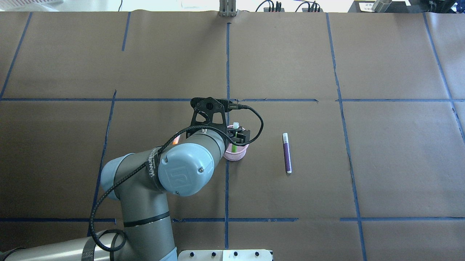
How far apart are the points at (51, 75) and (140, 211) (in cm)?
80.6
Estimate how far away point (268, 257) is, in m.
0.71
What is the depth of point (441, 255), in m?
0.73
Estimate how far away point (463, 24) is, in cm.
102.6
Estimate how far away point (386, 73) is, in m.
0.94
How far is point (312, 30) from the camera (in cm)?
101.4
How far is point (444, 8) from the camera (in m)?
1.15
